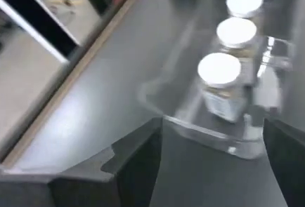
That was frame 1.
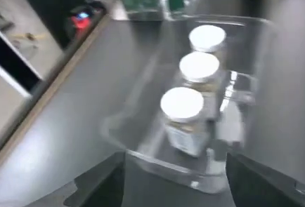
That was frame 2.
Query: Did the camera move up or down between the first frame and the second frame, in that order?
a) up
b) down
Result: a
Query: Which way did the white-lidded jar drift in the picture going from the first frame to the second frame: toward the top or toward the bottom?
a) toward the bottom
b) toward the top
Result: a
